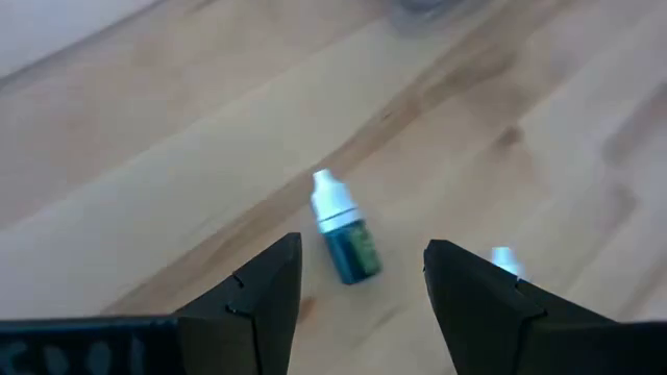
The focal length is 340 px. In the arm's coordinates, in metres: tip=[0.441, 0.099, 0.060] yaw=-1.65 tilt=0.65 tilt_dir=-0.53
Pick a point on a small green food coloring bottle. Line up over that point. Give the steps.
Small green food coloring bottle: at (345, 235)
Spot straight below the gripper: (338, 255)
Gap right in the picture ≈ 0.002 m
Gap up in the picture ≈ 0.008 m
Picture right, in the arm's axes = (cos(yaw), sin(yaw)) = (cos(-1.65), sin(-1.65)) = (-0.079, -0.997)
Picture up, in the arm's axes = (-sin(yaw), cos(yaw)) = (0.997, -0.079)
Move = gap right × picture right + gap up × picture up = 0.002 × (-0.079, -0.997) + 0.008 × (0.997, -0.079) = (0.008, -0.003) m
Goal = tip + move = (0.441, 0.099) + (0.008, -0.003) = (0.449, 0.096) m
Distance to move = √(0.008² + (-0.003)²) = 0.009 m
Lined up before moving (within 0.02 m)? 0.009 < 0.02, so yes
